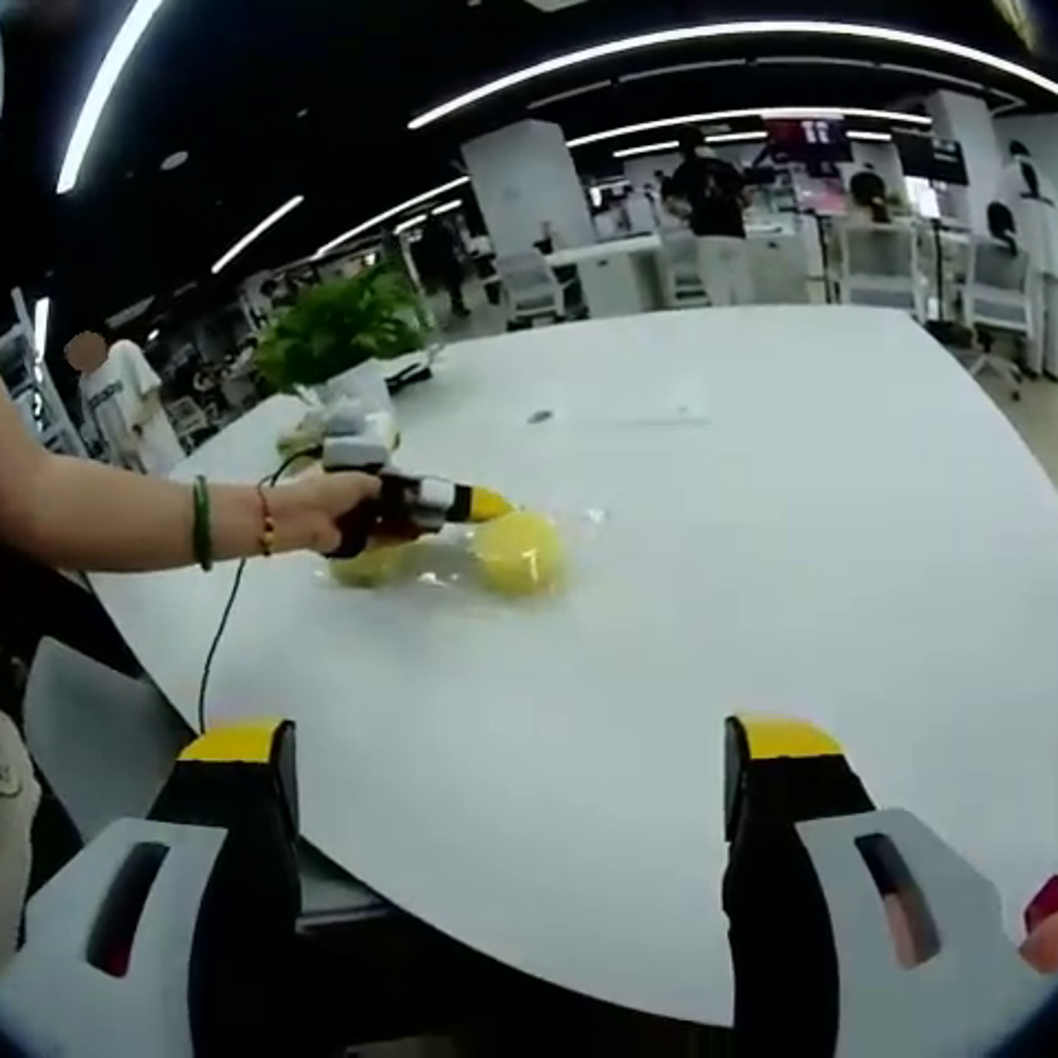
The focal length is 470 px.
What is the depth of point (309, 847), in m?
0.240
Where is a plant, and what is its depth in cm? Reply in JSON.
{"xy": [360, 318], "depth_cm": 82.7}
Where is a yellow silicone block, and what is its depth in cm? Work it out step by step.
Pixel: (516, 549)
Endpoints: (480, 567), (561, 540)
Apparent span = √((561 - 480)² + (567 - 540)²) = 85 px
Physical span ≈ 7.2 cm
Distance = focal length · physical span / apparent span = 470 · 7.2 / 85 = 39.8 cm
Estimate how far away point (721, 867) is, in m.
0.170
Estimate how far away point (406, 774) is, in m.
0.278
